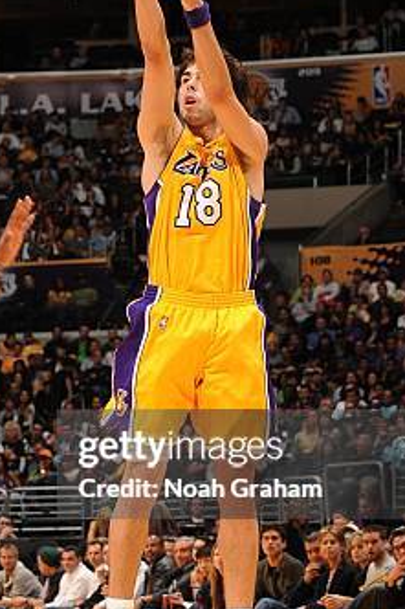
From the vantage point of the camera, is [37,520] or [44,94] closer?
[37,520]

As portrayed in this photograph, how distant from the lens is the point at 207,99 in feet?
23.5

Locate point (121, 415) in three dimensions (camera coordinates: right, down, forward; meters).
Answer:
(-0.34, 0.47, 7.30)

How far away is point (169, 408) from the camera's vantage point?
722 centimetres

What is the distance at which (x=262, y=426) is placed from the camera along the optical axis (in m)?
7.16

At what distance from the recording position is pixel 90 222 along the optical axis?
104 ft

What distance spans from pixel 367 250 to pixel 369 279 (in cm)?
71

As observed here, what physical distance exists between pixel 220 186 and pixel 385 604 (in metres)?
7.19

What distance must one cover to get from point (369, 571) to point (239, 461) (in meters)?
7.75

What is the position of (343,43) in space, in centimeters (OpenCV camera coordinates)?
(295, -546, 3588)

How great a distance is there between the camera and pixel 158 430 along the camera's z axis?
281 inches

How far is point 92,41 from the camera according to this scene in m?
39.9

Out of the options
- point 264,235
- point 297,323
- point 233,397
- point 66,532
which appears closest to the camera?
point 233,397

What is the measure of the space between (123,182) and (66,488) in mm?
11181

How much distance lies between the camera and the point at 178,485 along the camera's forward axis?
2002cm

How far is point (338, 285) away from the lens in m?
28.8

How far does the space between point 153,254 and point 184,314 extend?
355 mm

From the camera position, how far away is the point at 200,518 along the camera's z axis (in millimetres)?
19615

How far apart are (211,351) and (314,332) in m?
19.7

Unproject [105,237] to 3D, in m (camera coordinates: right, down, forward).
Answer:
(-1.76, -1.21, 30.99)

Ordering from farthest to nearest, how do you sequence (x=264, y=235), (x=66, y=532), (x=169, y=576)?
(x=264, y=235) > (x=66, y=532) > (x=169, y=576)

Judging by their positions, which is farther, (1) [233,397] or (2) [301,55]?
(2) [301,55]

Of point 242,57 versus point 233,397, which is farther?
point 242,57
